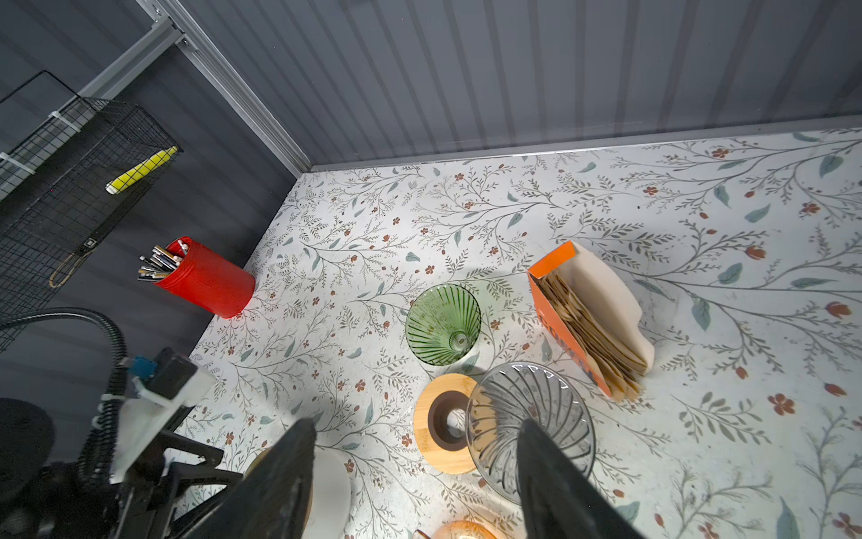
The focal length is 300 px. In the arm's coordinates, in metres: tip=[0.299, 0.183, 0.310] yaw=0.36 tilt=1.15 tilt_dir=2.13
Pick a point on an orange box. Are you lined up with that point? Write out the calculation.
Orange box: pixel (564, 253)
Where the gripper would land, going straight down: (526, 481)
Gap right in the image ≈ 0.087 m
Gap up in the image ≈ 0.172 m
Image right, in the arm's axes = (cos(yaw), sin(yaw)) = (cos(0.36), sin(0.36)) = (0.936, 0.352)
Image up, in the arm's axes = (-sin(yaw), cos(yaw)) = (-0.352, 0.936)
Move = gap right × image right + gap up × image up = 0.087 × (0.936, 0.352) + 0.172 × (-0.352, 0.936) = (0.021, 0.192) m
Goal = tip + move = (0.299, 0.183) + (0.021, 0.192) = (0.320, 0.375) m
Distance to move = √(0.021² + 0.192²) = 0.193 m
Lined up (within 0.02 m)? 0.193 ≥ 0.02, so no
